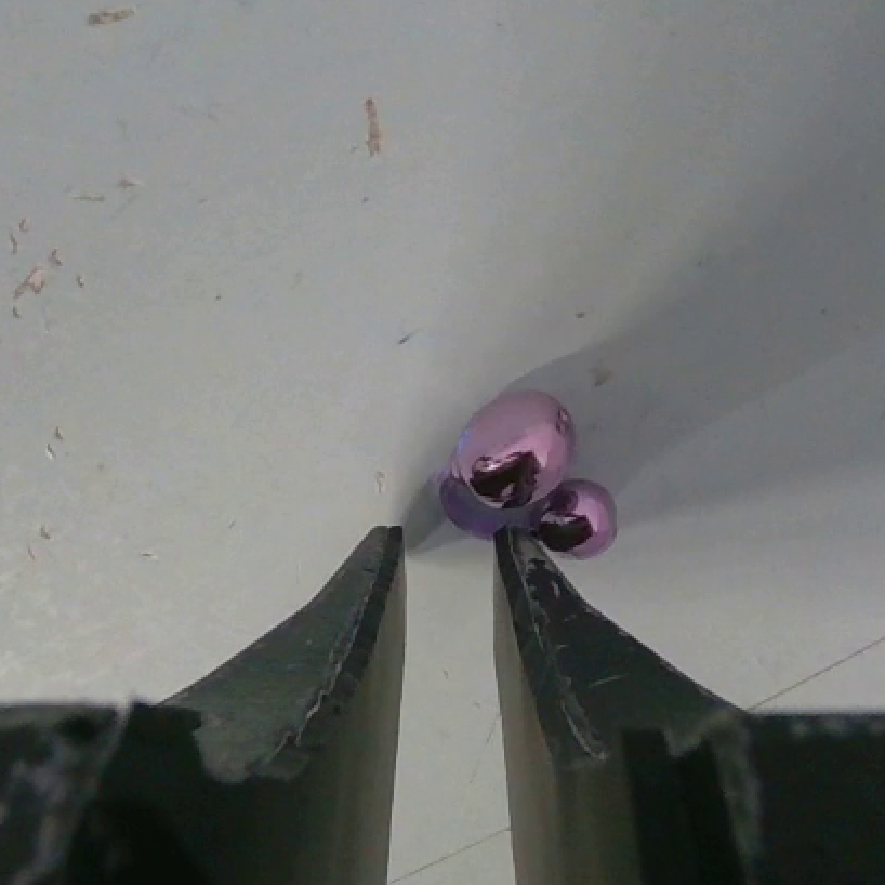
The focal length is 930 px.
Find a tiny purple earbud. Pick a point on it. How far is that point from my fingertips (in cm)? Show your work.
Where the fingertips would meet: pixel (448, 546), depth ≈ 14.9 cm
Tiny purple earbud: pixel (574, 516), depth ≈ 14.6 cm
Forward = object depth - fingertip depth = 14.6 - 14.9 = -0.3 cm
Right of the fingertips ≈ 2.0 cm
Down from the fingertips ≈ -0.5 cm
Distance = √(forward² + right² + down²) = √((-0.3)² + 2.0² + (-0.5)²) = 2.1 cm
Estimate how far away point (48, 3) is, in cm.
12.2
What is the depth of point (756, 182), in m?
0.132
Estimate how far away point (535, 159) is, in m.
0.130
